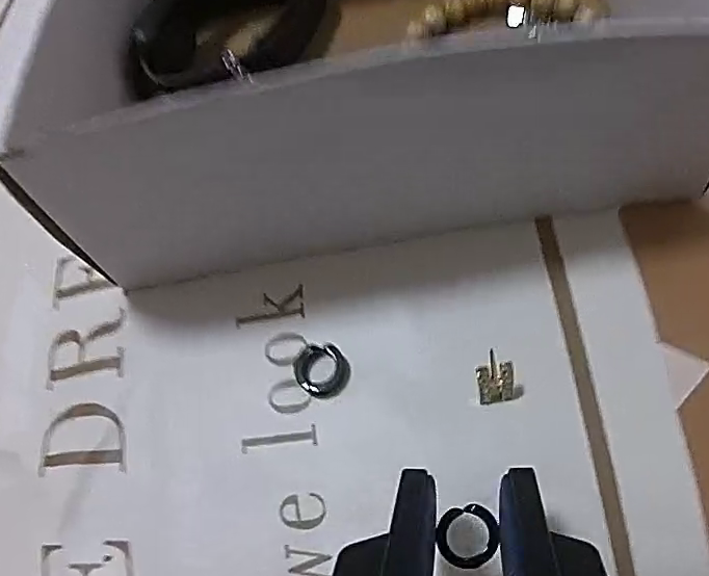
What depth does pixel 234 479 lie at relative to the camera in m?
0.16

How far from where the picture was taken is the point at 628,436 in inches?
5.69

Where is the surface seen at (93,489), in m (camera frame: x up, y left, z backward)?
(-0.054, 0.074, -0.160)

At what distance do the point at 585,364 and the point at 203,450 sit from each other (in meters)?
0.10

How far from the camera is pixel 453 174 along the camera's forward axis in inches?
5.97

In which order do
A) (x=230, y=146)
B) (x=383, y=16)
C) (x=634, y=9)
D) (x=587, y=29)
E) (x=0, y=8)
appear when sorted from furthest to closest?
(x=0, y=8) → (x=383, y=16) → (x=634, y=9) → (x=230, y=146) → (x=587, y=29)

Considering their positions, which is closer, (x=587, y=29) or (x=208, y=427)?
(x=587, y=29)

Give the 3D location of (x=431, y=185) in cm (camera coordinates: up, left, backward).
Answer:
(2.5, -1.9, -15.6)

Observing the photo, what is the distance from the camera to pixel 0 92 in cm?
13.1

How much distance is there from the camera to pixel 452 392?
0.16 meters

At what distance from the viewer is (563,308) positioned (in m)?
0.16

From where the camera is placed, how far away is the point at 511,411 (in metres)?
0.15

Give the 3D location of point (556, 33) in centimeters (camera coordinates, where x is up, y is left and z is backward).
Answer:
(5.0, -3.7, -11.2)

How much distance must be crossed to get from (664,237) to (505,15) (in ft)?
0.33

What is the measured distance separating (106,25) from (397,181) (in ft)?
0.36

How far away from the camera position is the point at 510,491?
11.0 cm

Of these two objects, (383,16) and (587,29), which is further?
(383,16)

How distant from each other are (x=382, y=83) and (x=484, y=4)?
11.4cm

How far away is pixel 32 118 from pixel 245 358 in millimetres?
84

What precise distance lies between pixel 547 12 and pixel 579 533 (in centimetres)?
17.2

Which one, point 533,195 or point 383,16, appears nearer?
point 533,195

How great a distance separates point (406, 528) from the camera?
9.9cm

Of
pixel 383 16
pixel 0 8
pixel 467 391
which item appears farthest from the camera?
pixel 0 8
